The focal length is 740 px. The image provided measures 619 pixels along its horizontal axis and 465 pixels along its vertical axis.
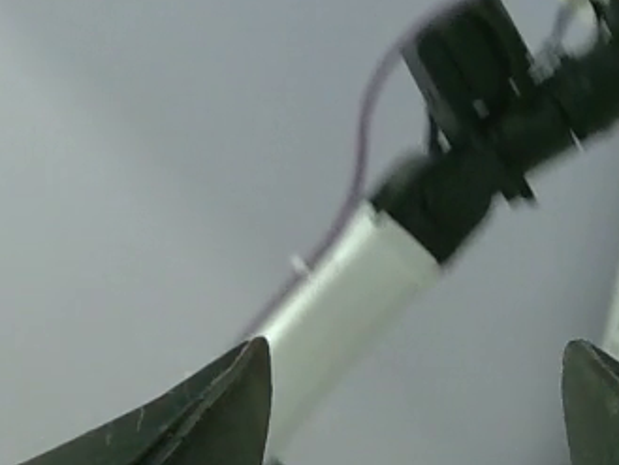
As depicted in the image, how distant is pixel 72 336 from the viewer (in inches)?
29.74

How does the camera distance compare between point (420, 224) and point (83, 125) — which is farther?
point (83, 125)

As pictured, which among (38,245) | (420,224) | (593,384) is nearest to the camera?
(593,384)

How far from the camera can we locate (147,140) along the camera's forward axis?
2.491 ft

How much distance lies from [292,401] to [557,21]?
0.577 metres

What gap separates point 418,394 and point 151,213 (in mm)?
340

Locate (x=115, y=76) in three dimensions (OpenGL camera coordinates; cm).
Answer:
(-18.3, 14.9, -75.3)

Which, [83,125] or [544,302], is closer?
[83,125]

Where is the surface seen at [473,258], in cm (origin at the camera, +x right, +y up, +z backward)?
(18.2, -2.9, -81.0)

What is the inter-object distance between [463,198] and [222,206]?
0.375 metres

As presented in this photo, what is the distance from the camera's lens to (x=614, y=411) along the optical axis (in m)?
0.103

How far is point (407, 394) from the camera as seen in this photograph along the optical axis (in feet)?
2.642

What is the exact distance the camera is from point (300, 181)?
782mm

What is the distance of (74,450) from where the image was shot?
9.5 centimetres

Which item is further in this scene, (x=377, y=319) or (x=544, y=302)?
(x=544, y=302)

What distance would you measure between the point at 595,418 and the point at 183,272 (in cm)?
67.7

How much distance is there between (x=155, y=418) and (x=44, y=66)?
2.303 feet

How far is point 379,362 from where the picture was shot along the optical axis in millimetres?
800

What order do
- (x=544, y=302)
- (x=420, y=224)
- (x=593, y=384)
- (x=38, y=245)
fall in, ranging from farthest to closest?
1. (x=544, y=302)
2. (x=38, y=245)
3. (x=420, y=224)
4. (x=593, y=384)

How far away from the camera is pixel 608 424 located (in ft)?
0.346

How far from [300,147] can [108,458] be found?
2.297 feet

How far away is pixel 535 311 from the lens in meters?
0.822

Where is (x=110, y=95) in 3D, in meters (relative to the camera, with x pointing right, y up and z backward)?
(-0.189, 0.131, -0.753)
